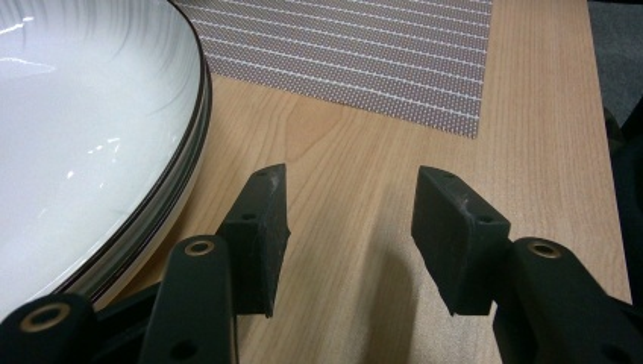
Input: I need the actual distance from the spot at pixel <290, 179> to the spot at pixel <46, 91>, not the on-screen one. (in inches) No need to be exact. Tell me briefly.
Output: They're about 4 inches apart.
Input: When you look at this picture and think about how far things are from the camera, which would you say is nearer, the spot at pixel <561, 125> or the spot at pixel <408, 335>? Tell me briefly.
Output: The closer one is the spot at pixel <408, 335>.
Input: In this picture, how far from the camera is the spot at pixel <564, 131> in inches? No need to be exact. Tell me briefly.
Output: 6 inches or so.
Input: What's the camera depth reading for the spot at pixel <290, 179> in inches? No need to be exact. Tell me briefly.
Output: Roughly 5 inches from the viewpoint.
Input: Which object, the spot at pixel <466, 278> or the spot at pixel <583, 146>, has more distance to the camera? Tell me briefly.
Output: The spot at pixel <583, 146>, I'd say.
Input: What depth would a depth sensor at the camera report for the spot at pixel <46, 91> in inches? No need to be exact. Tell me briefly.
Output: 6 inches from the camera.
